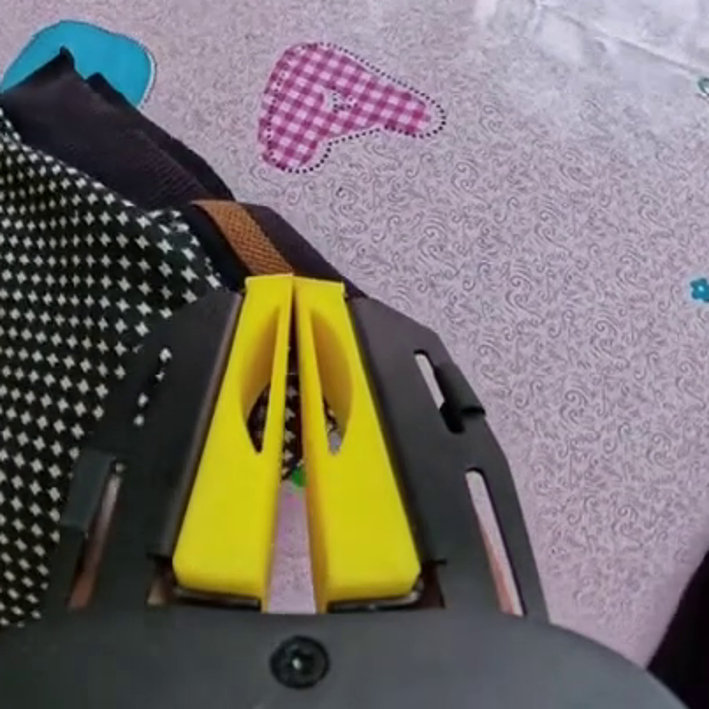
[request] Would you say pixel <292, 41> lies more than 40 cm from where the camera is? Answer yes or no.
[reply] No.
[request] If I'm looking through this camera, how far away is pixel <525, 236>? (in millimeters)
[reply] 260 mm.
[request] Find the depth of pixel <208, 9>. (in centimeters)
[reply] 28.0 cm.
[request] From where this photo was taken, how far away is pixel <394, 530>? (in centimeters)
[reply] 7.2 cm.
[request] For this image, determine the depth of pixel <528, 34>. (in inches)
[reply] 10.6 in.
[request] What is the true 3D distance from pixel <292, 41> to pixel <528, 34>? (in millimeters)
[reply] 154 mm.
